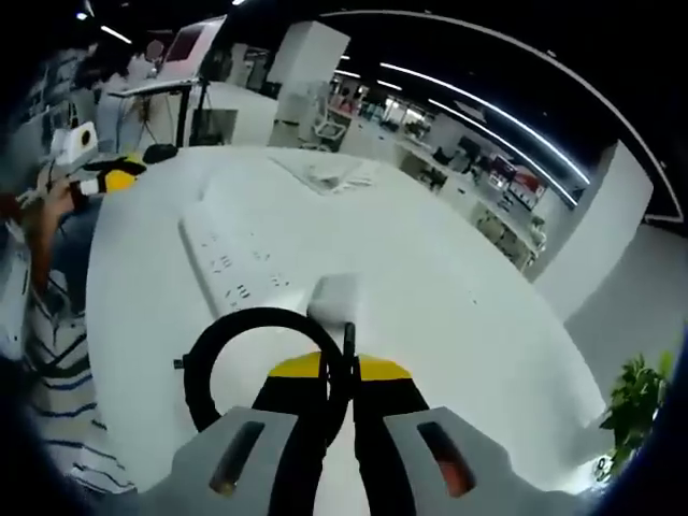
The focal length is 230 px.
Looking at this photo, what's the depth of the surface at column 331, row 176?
541mm

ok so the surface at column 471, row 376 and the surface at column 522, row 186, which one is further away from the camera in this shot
the surface at column 522, row 186

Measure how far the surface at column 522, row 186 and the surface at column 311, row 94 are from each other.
3941mm

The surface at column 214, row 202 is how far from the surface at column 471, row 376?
464mm

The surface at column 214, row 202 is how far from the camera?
291mm

